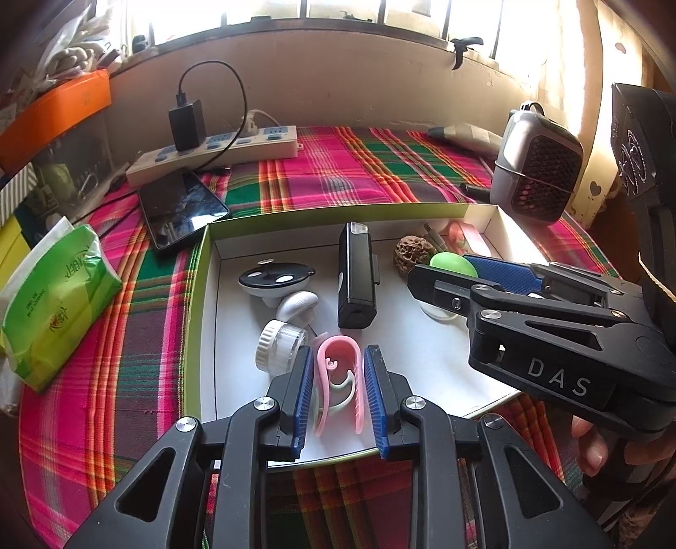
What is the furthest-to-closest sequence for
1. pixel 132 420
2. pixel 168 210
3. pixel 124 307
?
1. pixel 168 210
2. pixel 124 307
3. pixel 132 420

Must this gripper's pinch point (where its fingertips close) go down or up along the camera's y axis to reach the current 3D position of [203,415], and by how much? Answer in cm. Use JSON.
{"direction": "down", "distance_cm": 2.4}

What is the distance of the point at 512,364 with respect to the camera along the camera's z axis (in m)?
0.062

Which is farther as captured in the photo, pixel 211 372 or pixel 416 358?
pixel 416 358

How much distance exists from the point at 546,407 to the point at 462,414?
7.3 centimetres

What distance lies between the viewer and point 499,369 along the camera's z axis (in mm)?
65

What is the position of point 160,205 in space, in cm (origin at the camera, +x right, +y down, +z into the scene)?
(-18.5, -8.6, 21.7)

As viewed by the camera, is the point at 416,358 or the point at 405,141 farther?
the point at 405,141

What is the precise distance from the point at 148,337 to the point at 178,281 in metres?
0.050

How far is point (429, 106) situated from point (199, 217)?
497 mm

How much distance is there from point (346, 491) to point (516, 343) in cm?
10.1

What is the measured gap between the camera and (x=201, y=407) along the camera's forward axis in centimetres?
9.8

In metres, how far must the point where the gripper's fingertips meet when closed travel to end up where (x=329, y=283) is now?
0.057

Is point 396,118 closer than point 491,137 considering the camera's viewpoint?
No

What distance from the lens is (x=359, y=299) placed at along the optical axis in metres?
0.135

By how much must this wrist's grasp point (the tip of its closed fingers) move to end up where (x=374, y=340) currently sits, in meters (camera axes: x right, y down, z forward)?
(0.022, -0.003, 0.020)

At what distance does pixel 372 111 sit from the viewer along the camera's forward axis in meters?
0.423

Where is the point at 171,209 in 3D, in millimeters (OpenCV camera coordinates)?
(-165, -77, 212)

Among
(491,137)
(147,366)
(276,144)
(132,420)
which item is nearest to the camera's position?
(132,420)

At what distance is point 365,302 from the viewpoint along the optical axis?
0.135m

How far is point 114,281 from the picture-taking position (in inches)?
5.89

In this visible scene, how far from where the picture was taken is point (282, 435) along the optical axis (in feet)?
0.228

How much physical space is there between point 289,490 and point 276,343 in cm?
7.4

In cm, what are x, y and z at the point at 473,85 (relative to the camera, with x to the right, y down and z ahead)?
(29.7, -44.0, 38.2)

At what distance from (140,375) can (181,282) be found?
7.5cm

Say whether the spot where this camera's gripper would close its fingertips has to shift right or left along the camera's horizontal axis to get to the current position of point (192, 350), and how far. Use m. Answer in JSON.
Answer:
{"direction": "left", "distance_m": 0.067}

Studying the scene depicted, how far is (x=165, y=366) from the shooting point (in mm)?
129
